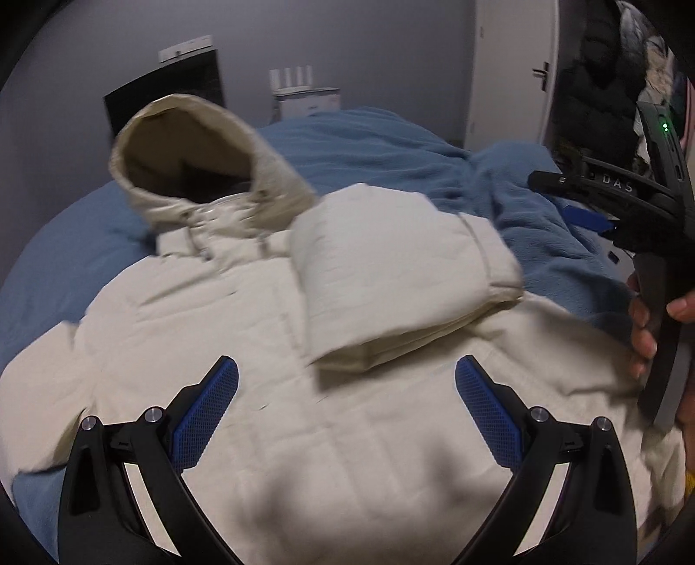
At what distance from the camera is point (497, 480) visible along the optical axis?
0.422 feet

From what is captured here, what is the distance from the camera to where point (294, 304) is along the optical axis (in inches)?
11.21

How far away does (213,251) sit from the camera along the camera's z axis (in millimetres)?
318

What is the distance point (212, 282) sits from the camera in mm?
310

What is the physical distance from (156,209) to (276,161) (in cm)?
19.5

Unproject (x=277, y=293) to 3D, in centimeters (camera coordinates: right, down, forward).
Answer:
(-7.9, 1.0, 29.6)

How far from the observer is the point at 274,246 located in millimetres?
337

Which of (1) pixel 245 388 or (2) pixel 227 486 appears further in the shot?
(1) pixel 245 388

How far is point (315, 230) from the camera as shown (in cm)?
26.3

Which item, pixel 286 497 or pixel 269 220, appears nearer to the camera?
pixel 286 497

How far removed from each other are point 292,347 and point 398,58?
1.99 metres

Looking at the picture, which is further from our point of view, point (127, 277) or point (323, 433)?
point (127, 277)

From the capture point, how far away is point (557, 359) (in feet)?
0.53

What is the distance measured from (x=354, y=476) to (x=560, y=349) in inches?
7.65

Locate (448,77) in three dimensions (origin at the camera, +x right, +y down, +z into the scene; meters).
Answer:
(0.806, -1.649, 1.534)

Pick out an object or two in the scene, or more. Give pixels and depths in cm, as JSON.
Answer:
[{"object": "hood", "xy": [190, 157], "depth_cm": 32.5}, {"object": "sleeve", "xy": [391, 277], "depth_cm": 20.9}, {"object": "jacket", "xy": [277, 456], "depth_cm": 17.6}]

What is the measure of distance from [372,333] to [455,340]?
0.10m

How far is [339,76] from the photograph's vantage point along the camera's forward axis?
1305 mm
